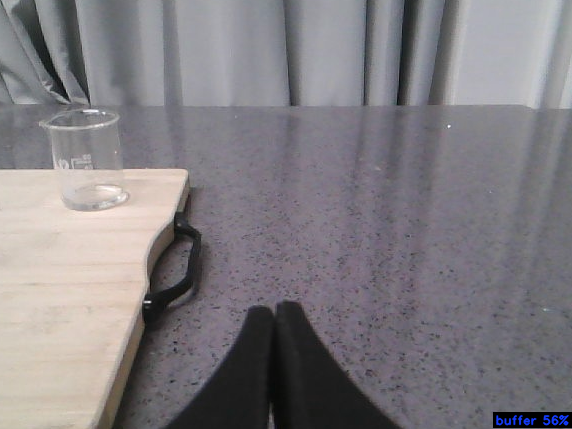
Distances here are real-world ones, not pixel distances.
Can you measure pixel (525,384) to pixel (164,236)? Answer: 21.7 cm
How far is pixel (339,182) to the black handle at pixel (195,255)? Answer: 18.0 cm
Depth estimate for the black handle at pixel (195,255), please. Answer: 30.5 cm
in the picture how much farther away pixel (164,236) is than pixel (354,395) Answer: 23.9 cm
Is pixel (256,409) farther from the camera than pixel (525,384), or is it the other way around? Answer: pixel (525,384)
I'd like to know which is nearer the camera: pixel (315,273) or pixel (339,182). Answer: pixel (315,273)
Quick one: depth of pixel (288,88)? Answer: 71.9 cm
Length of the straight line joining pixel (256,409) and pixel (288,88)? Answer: 68.0 cm
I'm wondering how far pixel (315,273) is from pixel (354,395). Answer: 22.4 cm
